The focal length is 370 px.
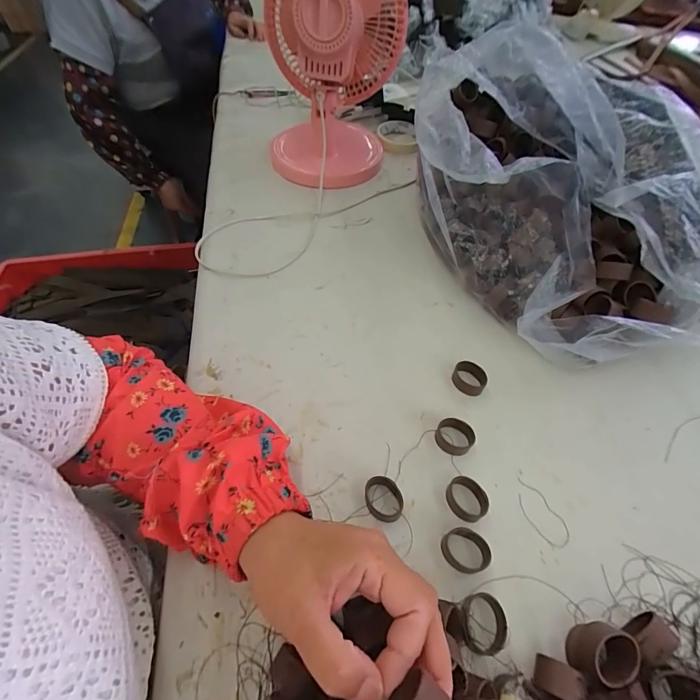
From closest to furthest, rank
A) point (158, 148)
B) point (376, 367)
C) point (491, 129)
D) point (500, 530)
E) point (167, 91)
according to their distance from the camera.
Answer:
point (500, 530), point (376, 367), point (491, 129), point (167, 91), point (158, 148)

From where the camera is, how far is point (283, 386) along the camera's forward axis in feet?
1.297

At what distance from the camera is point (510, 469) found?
342 millimetres

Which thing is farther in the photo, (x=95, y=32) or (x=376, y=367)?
(x=95, y=32)

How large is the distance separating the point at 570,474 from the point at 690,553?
9.9 centimetres

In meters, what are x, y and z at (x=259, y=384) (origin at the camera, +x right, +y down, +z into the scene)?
(-0.093, 0.036, 0.394)

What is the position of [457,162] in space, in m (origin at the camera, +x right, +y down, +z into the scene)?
(0.107, -0.185, 0.360)

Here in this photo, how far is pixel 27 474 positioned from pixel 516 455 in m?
0.367

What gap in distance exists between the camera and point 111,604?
223mm

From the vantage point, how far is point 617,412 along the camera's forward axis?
373 mm

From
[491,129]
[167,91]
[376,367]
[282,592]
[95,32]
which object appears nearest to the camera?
[282,592]

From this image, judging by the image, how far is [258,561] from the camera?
225 millimetres

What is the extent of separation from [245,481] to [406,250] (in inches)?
15.04

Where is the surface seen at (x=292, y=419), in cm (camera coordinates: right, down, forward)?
(-5.6, 6.8, 37.3)

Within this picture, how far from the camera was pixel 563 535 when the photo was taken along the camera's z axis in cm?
31.4

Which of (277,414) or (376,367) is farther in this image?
(376,367)

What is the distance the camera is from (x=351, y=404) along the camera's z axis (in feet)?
1.264

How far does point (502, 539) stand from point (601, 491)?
0.108m

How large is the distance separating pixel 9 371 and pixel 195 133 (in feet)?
3.174

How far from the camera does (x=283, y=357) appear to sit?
41.5 centimetres

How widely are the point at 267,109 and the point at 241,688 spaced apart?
886mm

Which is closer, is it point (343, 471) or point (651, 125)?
point (343, 471)

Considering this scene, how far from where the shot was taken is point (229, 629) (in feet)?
0.906
